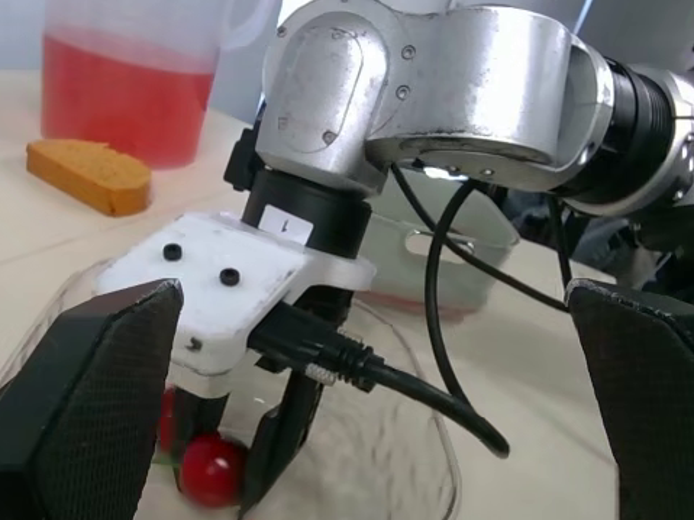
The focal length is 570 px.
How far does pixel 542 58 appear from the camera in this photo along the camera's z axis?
7.46 inches

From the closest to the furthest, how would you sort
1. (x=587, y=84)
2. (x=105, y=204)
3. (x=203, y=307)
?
(x=203, y=307), (x=587, y=84), (x=105, y=204)

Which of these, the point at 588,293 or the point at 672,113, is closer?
the point at 588,293

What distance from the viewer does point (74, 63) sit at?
1.664 ft

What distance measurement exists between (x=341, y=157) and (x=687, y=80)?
158 millimetres

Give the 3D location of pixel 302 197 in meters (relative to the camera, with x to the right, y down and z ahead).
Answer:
(-0.016, -0.022, 0.207)

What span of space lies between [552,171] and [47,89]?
50.5cm

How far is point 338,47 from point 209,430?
16.6 cm

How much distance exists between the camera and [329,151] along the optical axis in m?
0.196

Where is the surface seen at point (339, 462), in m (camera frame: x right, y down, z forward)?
(-0.003, 0.101, 0.284)

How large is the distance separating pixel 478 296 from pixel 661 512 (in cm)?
39.4

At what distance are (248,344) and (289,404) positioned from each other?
0.234 ft

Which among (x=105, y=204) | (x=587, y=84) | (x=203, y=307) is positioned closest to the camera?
(x=203, y=307)

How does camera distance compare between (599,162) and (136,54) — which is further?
(136,54)

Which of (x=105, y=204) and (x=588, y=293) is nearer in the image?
(x=588, y=293)

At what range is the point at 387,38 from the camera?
199mm

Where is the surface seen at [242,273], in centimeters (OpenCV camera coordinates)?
(-3.2, 0.4, 17.3)

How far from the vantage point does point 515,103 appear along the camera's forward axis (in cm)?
18.6

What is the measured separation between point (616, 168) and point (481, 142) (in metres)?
0.078

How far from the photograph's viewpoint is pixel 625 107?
0.722 ft

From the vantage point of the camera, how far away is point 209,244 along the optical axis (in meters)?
0.182

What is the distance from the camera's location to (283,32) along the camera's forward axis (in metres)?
0.208

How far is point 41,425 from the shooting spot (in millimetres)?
57
